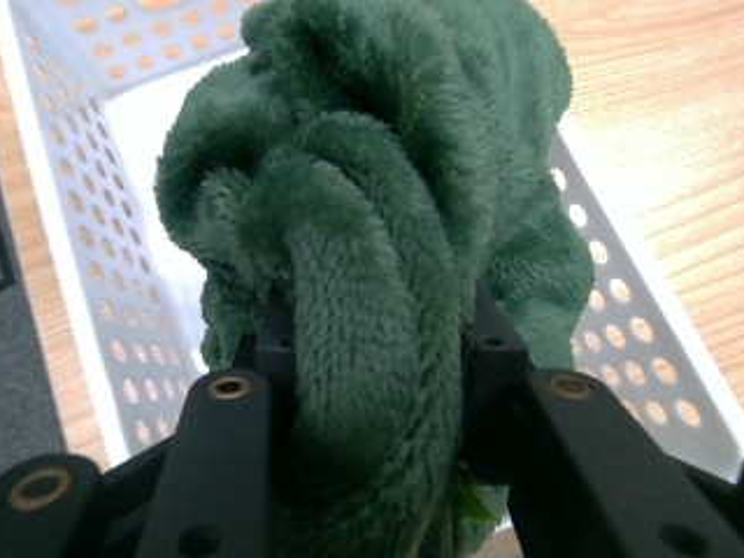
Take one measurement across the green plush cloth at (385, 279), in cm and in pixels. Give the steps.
Physical span ≈ 8.1 cm
Edges: (208, 279), (594, 279)
Apparent span = 594 − 208 = 386 px
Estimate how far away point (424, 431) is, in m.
0.07
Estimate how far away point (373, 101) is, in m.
0.08
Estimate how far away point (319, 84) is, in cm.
8.5
